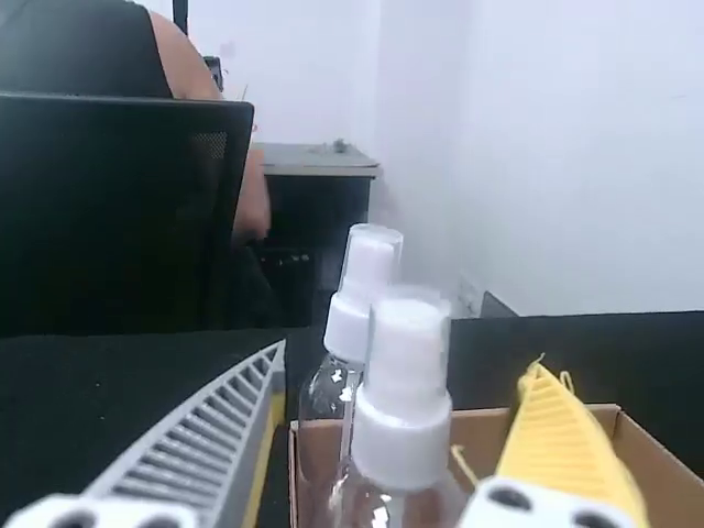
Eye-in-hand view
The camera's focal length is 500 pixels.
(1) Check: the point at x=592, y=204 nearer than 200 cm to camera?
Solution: Yes.
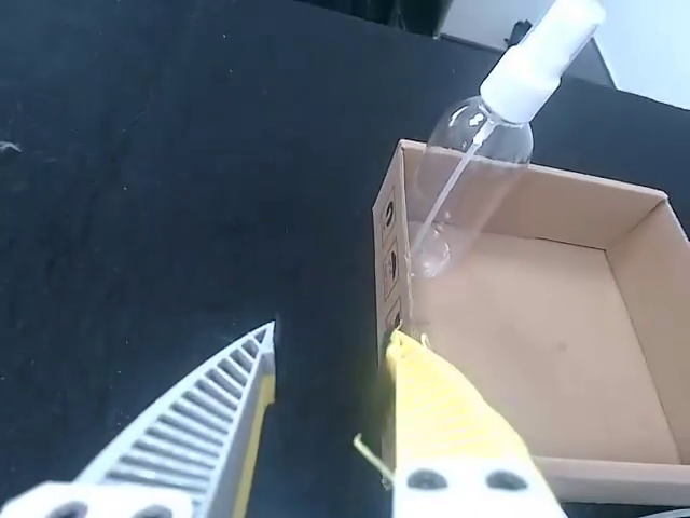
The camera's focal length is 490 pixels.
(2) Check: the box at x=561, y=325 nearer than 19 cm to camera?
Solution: No.
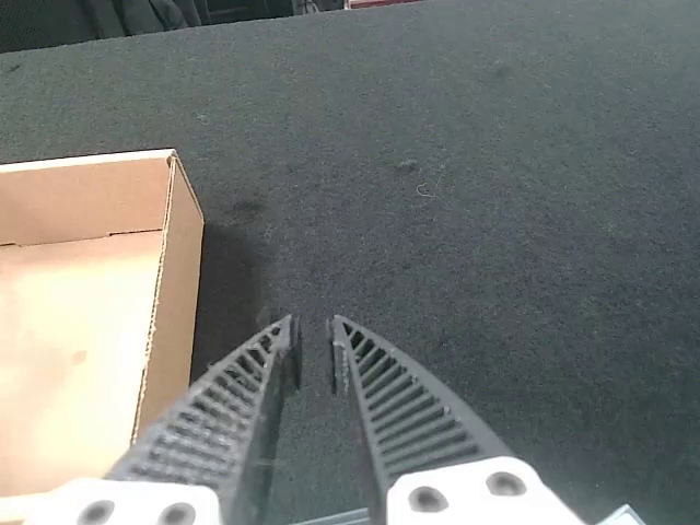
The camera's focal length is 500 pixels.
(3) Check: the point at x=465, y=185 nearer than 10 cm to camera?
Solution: No.
